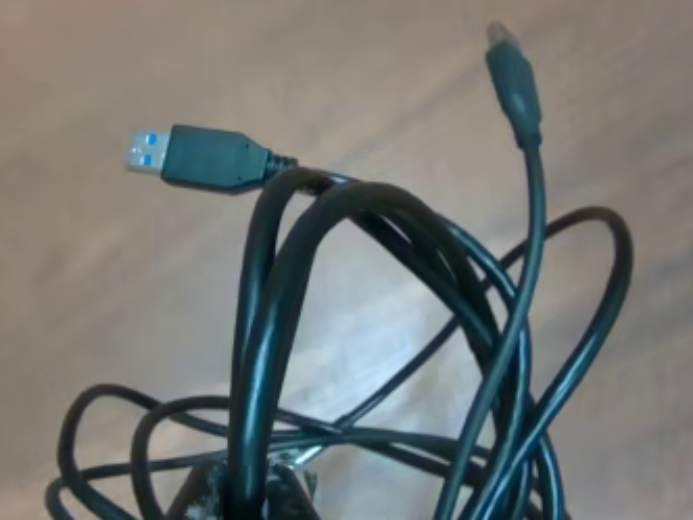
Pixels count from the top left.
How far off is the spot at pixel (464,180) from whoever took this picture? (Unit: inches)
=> roughly 16 inches
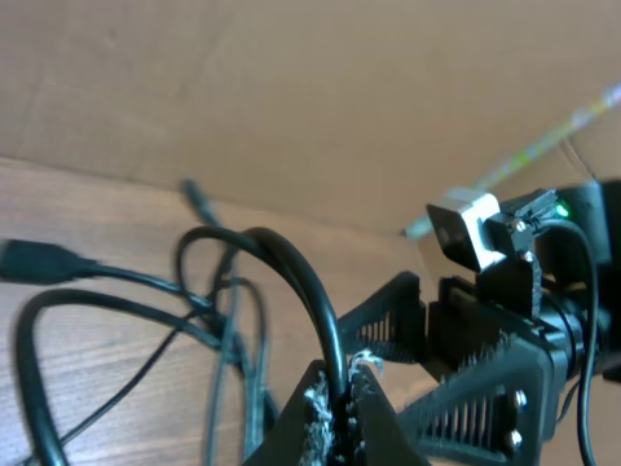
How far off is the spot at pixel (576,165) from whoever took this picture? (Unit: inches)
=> roughly 34 inches
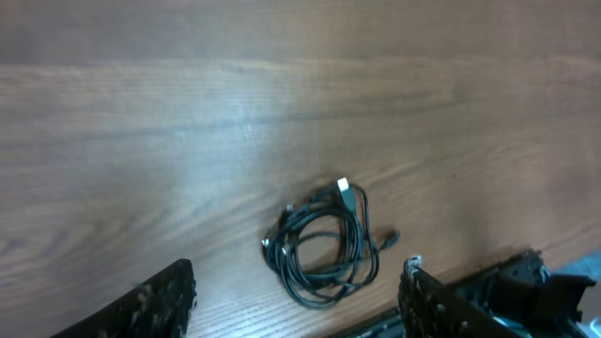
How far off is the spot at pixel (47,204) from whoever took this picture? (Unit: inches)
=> roughly 12 inches
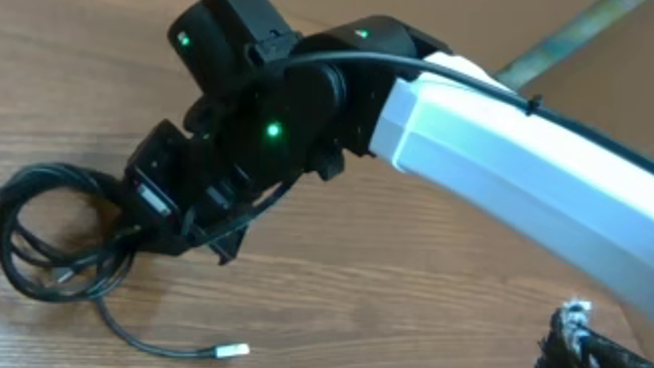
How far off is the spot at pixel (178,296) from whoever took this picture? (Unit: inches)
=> roughly 23 inches
